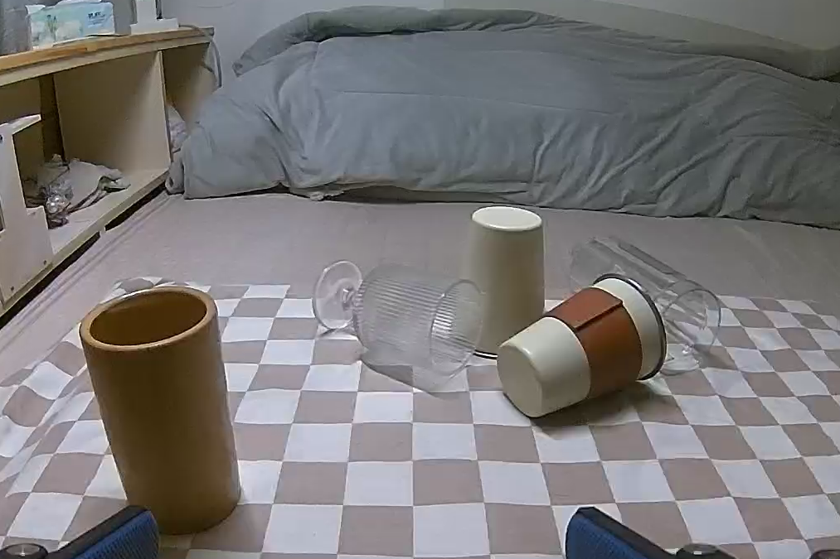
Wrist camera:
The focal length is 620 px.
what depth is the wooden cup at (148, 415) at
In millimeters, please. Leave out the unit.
279
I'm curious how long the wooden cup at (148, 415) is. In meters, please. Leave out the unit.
0.130
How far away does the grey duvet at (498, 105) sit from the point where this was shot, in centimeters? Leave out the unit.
103.7
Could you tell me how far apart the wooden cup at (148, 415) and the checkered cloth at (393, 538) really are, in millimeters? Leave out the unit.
139
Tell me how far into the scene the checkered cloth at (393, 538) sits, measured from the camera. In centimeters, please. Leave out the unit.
31.6
